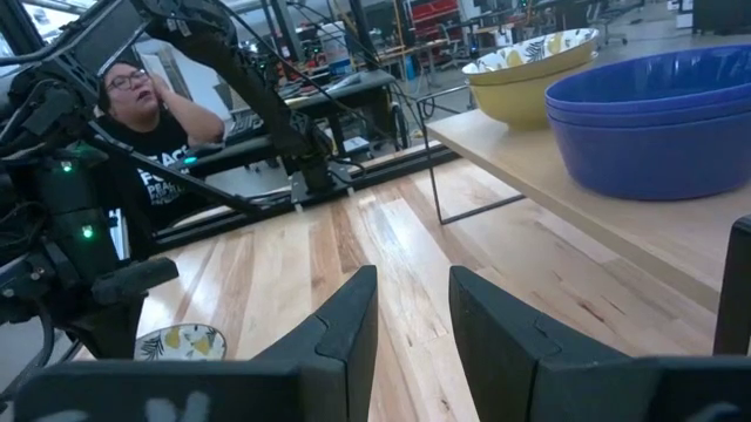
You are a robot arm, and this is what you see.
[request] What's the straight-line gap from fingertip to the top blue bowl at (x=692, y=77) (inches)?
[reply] 10.1 in.
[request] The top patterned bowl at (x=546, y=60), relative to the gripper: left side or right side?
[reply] Right.
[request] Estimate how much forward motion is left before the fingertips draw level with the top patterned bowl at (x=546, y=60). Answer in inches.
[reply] 9.1 in.
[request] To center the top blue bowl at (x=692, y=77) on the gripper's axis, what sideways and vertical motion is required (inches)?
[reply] 7.6 in right and 2.1 in up.
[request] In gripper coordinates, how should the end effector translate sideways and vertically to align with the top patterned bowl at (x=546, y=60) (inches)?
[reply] 4.9 in right and 2.5 in up.
